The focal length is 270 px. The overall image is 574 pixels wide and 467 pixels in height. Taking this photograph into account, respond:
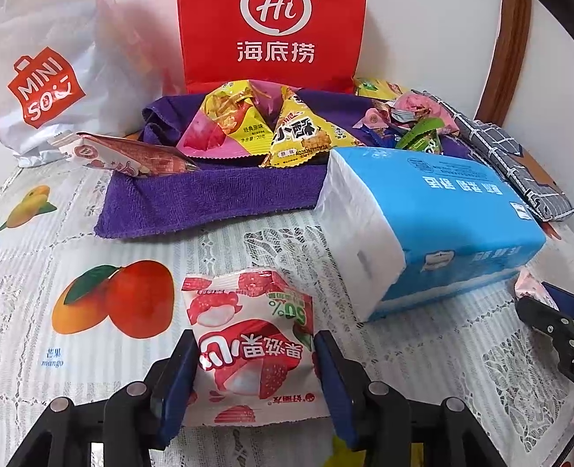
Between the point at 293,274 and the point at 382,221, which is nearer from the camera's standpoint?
the point at 382,221

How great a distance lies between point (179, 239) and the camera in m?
0.164

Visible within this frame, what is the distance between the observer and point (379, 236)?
113mm

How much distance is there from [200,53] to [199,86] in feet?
0.148

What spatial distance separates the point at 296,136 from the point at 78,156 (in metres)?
0.130

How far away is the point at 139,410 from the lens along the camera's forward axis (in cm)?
5.7

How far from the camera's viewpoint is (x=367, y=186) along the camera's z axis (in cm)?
12.2

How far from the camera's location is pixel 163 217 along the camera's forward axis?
0.473 feet

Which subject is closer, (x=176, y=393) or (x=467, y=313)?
(x=176, y=393)

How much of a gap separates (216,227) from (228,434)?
4.88 inches

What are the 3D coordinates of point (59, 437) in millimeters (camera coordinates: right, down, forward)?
(-57, 51, 36)

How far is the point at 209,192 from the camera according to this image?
0.154 m

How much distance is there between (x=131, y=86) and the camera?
0.813 ft

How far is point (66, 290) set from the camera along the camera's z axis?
126 mm

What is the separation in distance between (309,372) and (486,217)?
0.124m

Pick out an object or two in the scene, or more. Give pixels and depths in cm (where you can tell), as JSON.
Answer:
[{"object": "blue tissue pack", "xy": [434, 221], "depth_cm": 11.0}, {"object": "red paper bag", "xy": [270, 22]}, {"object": "white Miniso bag", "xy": [40, 79]}, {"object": "purple towel", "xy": [213, 199], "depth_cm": 15.5}, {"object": "red-and-white lychee snack packet", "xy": [252, 341], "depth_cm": 9.6}, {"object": "fruit-print tablecloth", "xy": [40, 243], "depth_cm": 15.0}]

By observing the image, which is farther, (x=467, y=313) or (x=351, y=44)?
(x=351, y=44)

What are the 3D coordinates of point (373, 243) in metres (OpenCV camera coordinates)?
(0.039, 0.004, 0.118)
